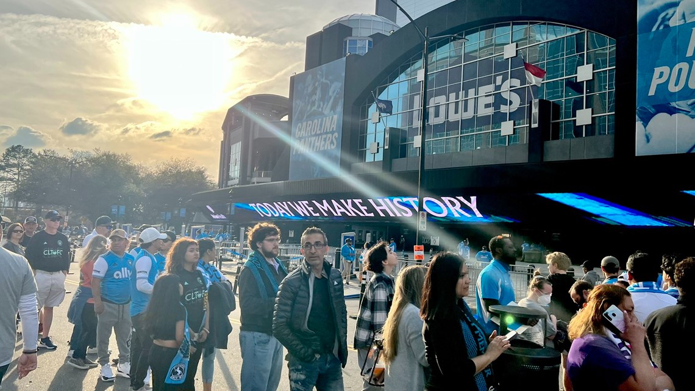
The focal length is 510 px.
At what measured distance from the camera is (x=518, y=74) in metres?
27.2

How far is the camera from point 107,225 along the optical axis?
959 cm

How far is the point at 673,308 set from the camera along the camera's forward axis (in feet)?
12.3

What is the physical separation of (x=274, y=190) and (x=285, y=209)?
238cm

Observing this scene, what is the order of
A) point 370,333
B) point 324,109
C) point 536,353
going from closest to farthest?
point 536,353 → point 370,333 → point 324,109

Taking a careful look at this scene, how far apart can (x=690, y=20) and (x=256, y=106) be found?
5053 centimetres

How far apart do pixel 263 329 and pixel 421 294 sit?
1905 mm

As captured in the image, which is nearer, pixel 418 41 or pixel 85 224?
pixel 418 41

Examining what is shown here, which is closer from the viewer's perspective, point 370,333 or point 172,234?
point 370,333

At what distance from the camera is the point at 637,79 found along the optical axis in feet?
71.2

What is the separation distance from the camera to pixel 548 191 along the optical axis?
22.5 metres

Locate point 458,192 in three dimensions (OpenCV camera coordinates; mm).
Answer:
(5528, -152, 25641)

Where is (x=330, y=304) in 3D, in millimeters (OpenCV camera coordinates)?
(-146, 916, 4309)

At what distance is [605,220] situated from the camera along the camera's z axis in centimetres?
2495

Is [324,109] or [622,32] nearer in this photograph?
[622,32]

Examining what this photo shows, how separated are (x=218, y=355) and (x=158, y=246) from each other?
230 cm

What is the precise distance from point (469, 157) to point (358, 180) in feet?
20.8

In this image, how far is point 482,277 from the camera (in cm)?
540

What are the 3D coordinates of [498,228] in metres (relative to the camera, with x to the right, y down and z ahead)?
(9.67, 2.10, 32.75)

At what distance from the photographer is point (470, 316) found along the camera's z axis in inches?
132

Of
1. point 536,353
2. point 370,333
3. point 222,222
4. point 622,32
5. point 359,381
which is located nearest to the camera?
point 536,353

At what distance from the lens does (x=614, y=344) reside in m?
2.96

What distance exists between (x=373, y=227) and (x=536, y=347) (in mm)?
36259
